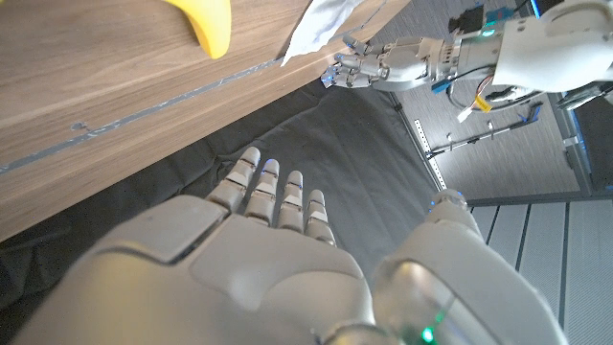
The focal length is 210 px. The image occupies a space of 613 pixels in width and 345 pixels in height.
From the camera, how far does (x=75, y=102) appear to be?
203 mm

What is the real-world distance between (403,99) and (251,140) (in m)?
1.74

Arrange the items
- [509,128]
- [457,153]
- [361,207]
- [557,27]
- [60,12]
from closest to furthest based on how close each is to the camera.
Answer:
[60,12]
[557,27]
[361,207]
[509,128]
[457,153]

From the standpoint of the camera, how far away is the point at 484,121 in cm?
166.6

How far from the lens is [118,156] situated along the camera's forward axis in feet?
1.19

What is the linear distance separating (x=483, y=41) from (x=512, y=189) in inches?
85.51

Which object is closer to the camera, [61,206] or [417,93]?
[61,206]

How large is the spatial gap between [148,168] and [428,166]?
3.671 feet

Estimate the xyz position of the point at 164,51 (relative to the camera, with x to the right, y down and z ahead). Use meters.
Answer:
(-0.148, -0.120, 0.215)

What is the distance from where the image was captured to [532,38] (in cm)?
26.4

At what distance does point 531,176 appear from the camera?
1.71 metres

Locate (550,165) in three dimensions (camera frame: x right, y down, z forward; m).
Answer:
(1.792, -0.102, 1.590)

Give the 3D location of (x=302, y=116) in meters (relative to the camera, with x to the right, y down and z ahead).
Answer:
(-0.029, -0.208, 0.752)

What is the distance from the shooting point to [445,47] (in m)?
0.33

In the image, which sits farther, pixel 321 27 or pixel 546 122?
pixel 546 122

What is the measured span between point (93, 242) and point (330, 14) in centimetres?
63.2

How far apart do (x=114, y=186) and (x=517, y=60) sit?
744 millimetres

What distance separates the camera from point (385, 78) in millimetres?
361

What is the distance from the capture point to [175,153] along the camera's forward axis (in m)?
0.54

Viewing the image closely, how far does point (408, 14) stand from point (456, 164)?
125.3 centimetres

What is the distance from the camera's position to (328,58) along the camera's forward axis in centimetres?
65.7

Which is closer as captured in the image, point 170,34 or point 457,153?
point 170,34

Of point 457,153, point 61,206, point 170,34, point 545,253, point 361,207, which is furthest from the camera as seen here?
point 457,153
